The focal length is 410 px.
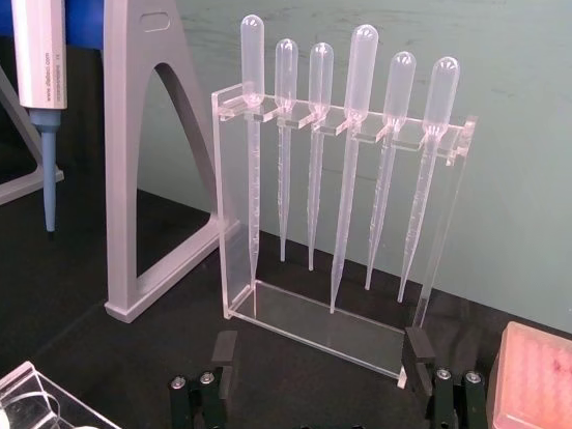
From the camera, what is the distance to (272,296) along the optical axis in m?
0.358

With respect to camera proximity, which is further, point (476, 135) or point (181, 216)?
point (476, 135)

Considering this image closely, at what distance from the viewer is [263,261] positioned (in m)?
0.411

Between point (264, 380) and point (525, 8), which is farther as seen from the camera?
point (525, 8)

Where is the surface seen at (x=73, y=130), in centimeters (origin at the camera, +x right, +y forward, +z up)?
(-45.8, 87.5, 18.2)

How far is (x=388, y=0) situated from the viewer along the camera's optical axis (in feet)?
1.816

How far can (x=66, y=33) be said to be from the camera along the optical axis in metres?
0.292

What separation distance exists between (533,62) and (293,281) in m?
0.412

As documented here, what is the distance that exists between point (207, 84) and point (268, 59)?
149 mm

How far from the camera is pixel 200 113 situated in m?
0.354

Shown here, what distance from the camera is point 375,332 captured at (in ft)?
1.084

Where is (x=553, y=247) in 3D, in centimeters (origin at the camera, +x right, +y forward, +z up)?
(39.4, 59.1, -4.8)

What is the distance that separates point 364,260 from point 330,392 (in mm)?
487

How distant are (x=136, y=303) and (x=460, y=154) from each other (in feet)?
0.893

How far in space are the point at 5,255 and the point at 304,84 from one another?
18.90 inches

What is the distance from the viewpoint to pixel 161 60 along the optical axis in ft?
0.969

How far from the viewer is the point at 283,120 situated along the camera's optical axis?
0.813 ft

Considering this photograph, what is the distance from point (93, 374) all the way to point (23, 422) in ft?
0.286

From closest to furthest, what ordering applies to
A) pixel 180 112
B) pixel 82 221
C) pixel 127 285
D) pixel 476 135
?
pixel 127 285 < pixel 180 112 < pixel 82 221 < pixel 476 135

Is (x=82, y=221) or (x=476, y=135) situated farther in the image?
(x=476, y=135)

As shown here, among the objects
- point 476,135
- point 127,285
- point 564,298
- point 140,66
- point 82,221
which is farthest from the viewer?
point 564,298

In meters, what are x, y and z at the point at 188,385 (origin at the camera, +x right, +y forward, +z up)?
(-0.032, 0.136, -0.057)

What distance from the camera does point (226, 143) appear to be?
269mm
